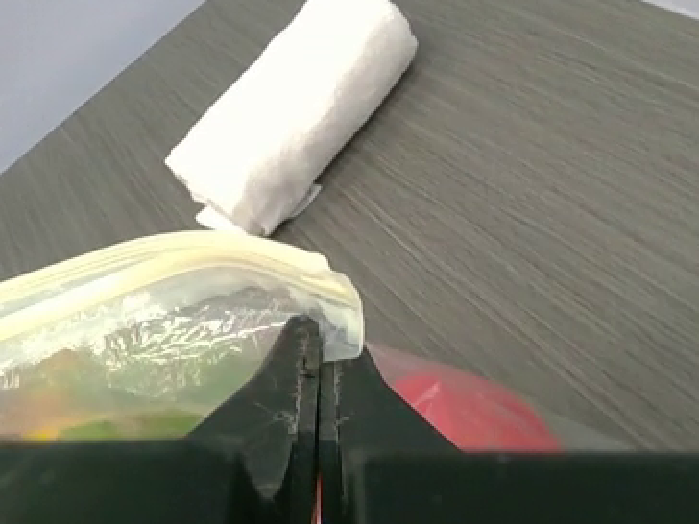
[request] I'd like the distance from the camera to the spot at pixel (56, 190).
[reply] Approximately 62.5 centimeters
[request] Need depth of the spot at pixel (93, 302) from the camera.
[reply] Approximately 17.2 centimeters
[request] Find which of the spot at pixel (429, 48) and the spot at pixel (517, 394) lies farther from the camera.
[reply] The spot at pixel (429, 48)
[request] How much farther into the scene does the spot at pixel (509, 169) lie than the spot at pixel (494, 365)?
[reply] Approximately 6.4 centimeters
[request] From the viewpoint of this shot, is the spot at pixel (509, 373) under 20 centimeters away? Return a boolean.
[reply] False
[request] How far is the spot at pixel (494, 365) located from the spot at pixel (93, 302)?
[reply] Approximately 23.6 centimeters
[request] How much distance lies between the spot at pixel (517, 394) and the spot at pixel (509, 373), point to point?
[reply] Approximately 1.2 centimeters
